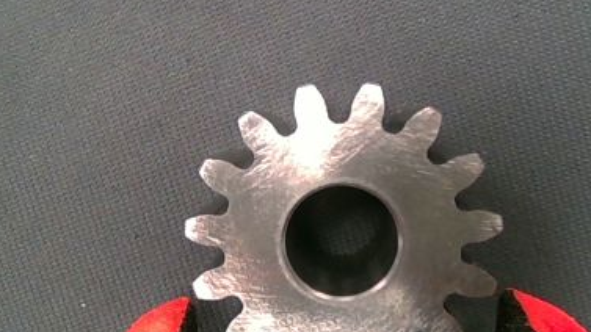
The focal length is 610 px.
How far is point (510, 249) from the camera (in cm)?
10.1
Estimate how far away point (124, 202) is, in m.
0.103
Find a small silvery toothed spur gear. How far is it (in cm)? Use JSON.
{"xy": [351, 155], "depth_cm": 8.6}
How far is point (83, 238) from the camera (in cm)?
10.4
